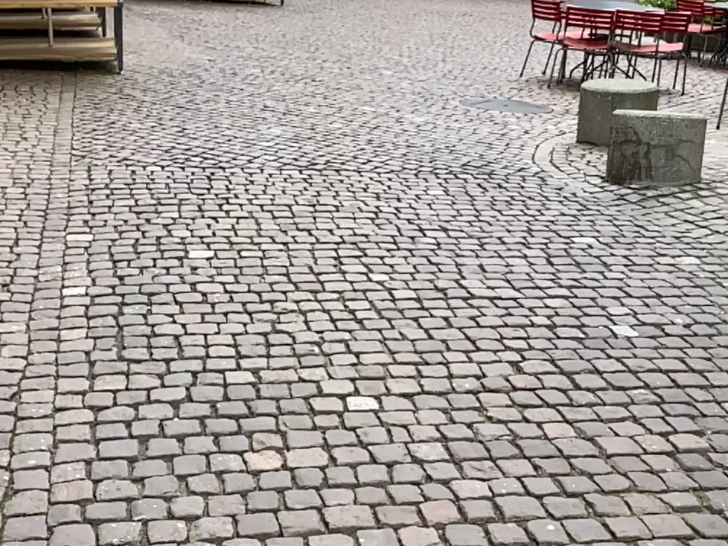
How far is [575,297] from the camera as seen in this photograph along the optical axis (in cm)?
476

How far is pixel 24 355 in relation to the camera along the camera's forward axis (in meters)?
3.92

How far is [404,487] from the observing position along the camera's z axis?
3160 mm

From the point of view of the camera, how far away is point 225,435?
3.42 meters

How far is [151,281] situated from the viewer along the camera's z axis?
468cm

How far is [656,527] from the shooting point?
3.02 meters

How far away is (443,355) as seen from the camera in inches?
162

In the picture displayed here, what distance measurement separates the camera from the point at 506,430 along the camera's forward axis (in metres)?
3.54

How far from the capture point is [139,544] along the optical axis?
2835mm
